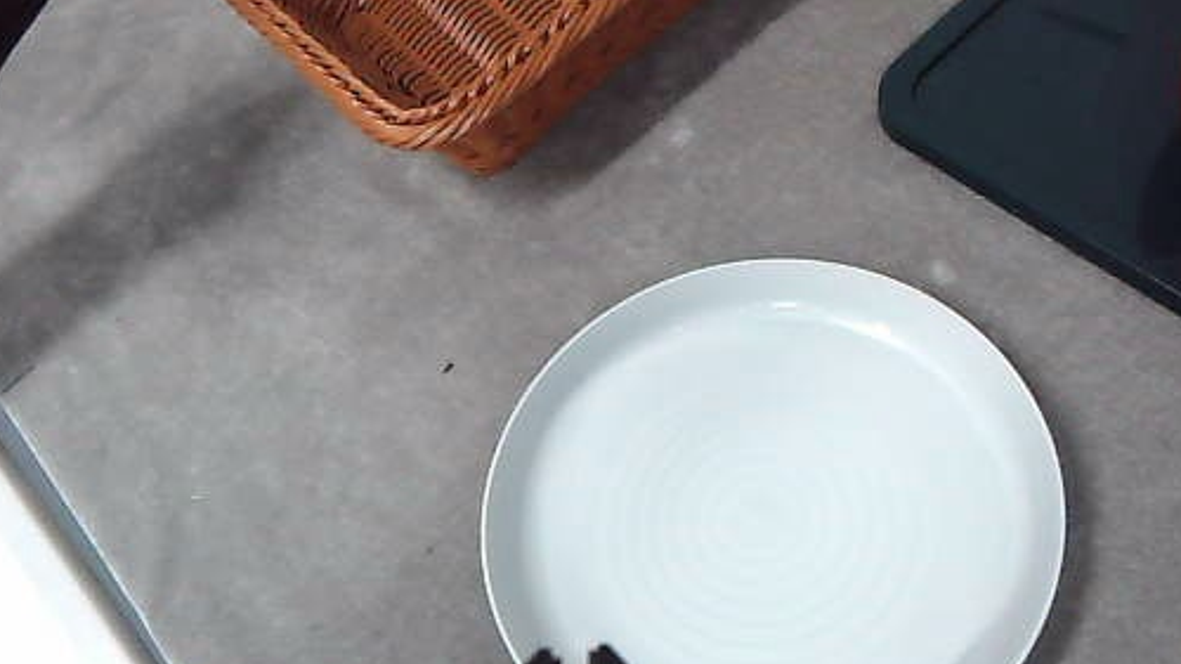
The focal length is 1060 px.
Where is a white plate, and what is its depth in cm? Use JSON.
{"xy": [773, 483], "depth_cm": 36.1}
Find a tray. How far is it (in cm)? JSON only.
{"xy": [1040, 93], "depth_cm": 39.9}
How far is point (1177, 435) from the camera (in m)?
0.335
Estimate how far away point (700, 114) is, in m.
0.444
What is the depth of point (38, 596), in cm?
42.8
